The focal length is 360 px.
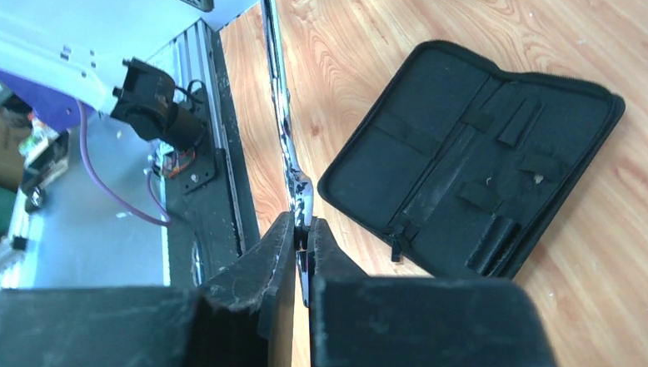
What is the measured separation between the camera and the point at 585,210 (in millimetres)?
304

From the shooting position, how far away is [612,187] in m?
0.300

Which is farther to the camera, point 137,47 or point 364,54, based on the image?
point 137,47

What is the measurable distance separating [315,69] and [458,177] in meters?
0.275

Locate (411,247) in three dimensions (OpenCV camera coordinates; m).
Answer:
(0.085, 0.062, 0.350)

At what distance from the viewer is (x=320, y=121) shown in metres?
0.479

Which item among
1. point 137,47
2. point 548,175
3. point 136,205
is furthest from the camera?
point 137,47

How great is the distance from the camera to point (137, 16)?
0.701 m

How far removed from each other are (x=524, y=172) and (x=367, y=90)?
0.218 m

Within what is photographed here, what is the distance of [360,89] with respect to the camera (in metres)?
0.468

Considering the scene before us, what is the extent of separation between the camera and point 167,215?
547 mm

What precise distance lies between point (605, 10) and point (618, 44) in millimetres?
45

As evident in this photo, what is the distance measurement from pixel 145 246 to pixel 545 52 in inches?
22.96

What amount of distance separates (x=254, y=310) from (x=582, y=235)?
1.095ft

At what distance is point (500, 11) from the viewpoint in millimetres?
414

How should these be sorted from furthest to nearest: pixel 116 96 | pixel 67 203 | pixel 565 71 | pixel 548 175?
1. pixel 67 203
2. pixel 116 96
3. pixel 565 71
4. pixel 548 175

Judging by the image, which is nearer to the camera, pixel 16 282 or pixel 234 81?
pixel 234 81

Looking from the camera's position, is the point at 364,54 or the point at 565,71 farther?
the point at 364,54

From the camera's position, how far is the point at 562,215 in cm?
31.0

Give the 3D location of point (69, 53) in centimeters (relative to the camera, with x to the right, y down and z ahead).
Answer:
(-30.4, -15.5, 41.7)

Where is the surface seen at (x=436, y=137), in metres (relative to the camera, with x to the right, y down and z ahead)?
(0.119, -0.048, 0.377)

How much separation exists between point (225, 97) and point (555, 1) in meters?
0.471

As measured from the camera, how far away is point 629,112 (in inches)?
12.41
